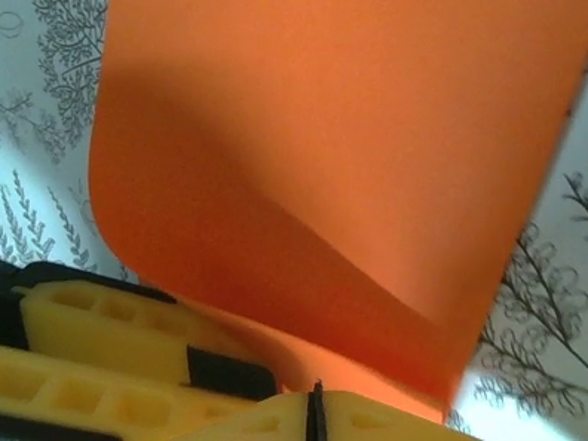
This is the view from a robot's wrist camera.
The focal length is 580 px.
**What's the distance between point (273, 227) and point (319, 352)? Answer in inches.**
1.1 inches.

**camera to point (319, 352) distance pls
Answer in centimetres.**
12.5 centimetres.

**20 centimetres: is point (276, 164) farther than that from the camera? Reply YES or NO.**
NO.

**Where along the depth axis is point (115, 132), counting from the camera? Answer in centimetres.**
15.2 centimetres.

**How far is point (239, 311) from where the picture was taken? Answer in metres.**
0.139 metres.

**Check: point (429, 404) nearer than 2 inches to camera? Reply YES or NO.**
NO.

